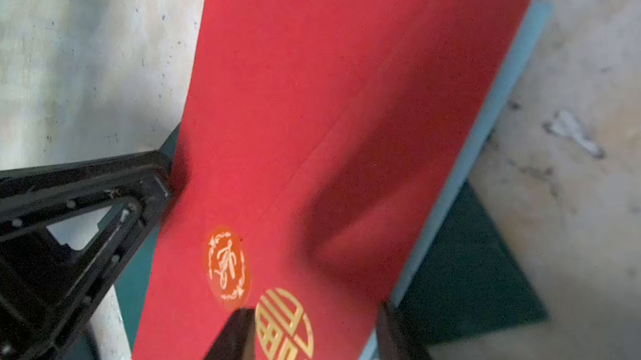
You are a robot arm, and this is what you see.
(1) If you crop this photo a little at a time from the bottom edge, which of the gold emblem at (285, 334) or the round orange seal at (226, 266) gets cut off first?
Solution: the gold emblem
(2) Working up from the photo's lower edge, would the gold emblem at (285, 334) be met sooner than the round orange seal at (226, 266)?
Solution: yes
